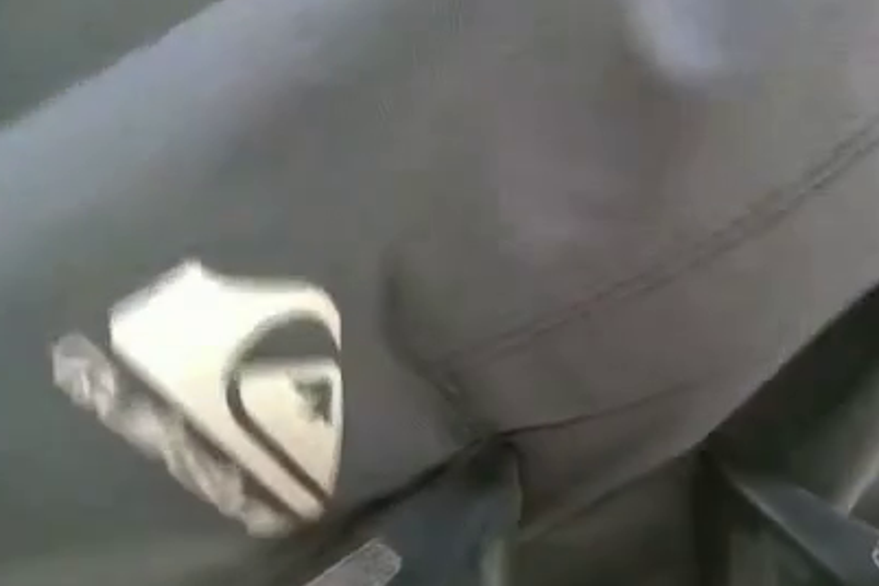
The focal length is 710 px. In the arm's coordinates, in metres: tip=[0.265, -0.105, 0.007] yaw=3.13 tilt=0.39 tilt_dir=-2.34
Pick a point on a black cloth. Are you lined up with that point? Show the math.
Black cloth: at (587, 453)
Where the gripper would land: (605, 483)
Error right in the picture ≈ -0.007 m
Error up in the picture ≈ 0.007 m
Picture right, in the arm's axes = (cos(yaw), sin(yaw)) = (cos(3.13), sin(3.13)) = (-1.000, 0.012)
Picture up, in the arm's axes = (-sin(yaw), cos(yaw)) = (-0.012, -1.000)
Move = error right × picture right + error up × picture up = -0.007 × (-1.000, 0.012) + 0.007 × (-0.012, -1.000) = (0.007, -0.007) m
Target = tip + move = (0.265, -0.105) + (0.007, -0.007) = (0.272, -0.112) m
Length of the move = √(0.007² + (-0.007)²) = 0.010 m
Lined up (within 0.02 m)? 0.010 < 0.02, so yes
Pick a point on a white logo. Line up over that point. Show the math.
White logo: at (228, 399)
Where the gripper would land: (605, 483)
Error right in the picture ≈ -0.054 m
Error up in the picture ≈ 0.014 m
Picture right, in the arm's axes = (cos(yaw), sin(yaw)) = (cos(3.13), sin(3.13)) = (-1.000, 0.012)
Picture up, in the arm's axes = (-sin(yaw), cos(yaw)) = (-0.012, -1.000)
Move = error right × picture right + error up × picture up = -0.054 × (-1.000, 0.012) + 0.014 × (-0.012, -1.000) = (0.054, -0.015) m
Target = tip + move = (0.265, -0.105) + (0.054, -0.015) = (0.319, -0.120) m
Length of the move = √(0.054² + (-0.015)²) = 0.056 m
Lined up before moving (within 0.02 m)? 0.056 ≥ 0.02, so no
